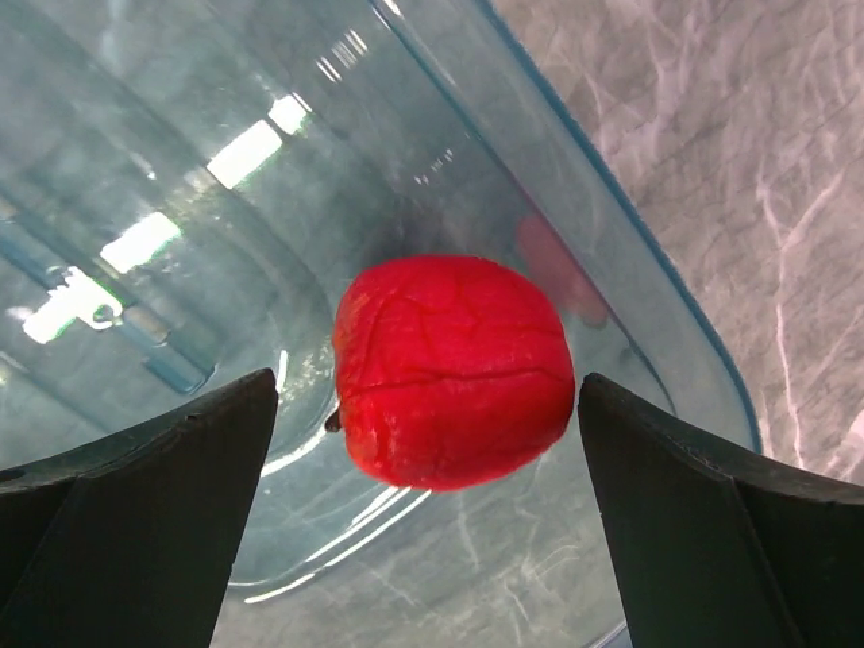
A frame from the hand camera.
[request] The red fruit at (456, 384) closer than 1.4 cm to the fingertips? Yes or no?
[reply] no
